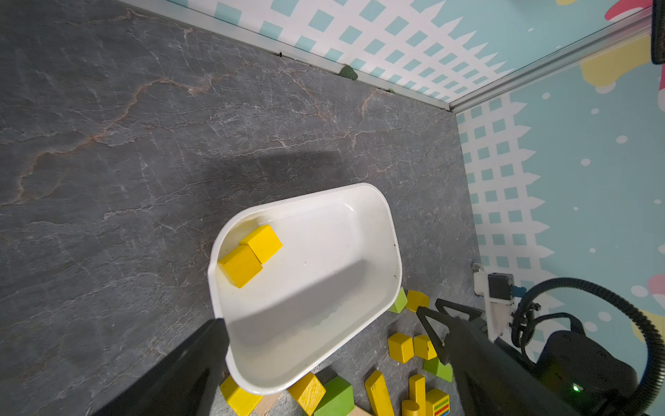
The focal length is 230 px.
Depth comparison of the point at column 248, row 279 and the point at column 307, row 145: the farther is the point at column 307, row 145.
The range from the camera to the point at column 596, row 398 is 23 cm.
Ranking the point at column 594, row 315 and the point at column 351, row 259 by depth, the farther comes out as the point at column 594, row 315.
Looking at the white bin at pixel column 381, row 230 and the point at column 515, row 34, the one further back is the point at column 515, row 34.
